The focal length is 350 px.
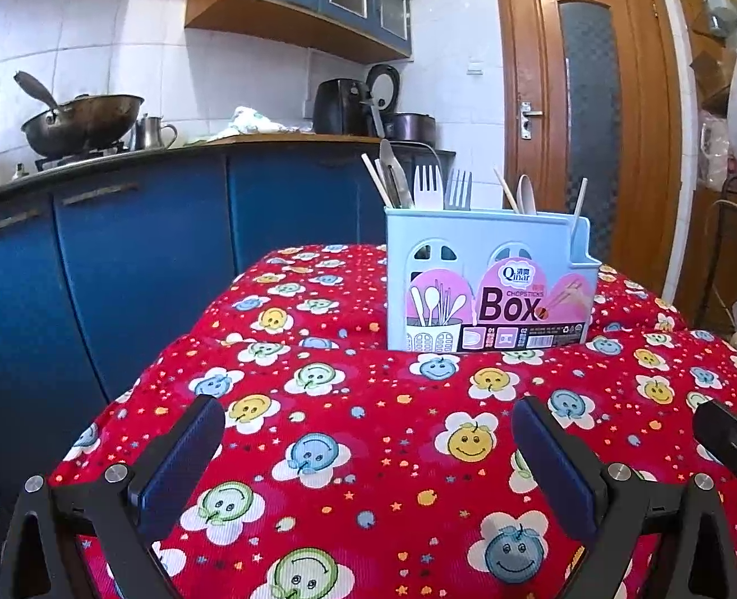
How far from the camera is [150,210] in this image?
1.773ft

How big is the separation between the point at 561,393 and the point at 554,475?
0.150 m

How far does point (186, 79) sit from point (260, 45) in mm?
380

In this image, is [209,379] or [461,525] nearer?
[461,525]

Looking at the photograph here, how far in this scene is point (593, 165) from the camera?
1.217 meters

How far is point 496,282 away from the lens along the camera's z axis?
0.818 ft

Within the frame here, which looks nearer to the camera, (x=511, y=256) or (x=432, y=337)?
(x=511, y=256)

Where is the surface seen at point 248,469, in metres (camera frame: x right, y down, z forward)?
(-0.064, 0.089, 0.160)

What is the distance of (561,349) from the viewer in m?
0.258

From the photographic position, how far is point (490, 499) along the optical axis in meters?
0.137

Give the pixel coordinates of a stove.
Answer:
(80,158)

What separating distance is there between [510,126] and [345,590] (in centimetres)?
168.7

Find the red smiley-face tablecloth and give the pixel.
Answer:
(356, 446)

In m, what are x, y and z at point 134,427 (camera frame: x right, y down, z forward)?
(-0.149, 0.081, 0.173)

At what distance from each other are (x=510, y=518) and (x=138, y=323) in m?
0.678

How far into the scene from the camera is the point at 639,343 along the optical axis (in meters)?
0.250

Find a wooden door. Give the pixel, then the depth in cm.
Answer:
(586, 110), 113.5 cm

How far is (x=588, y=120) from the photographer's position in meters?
1.151

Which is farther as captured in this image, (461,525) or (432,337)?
(432,337)

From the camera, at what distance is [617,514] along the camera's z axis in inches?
1.84
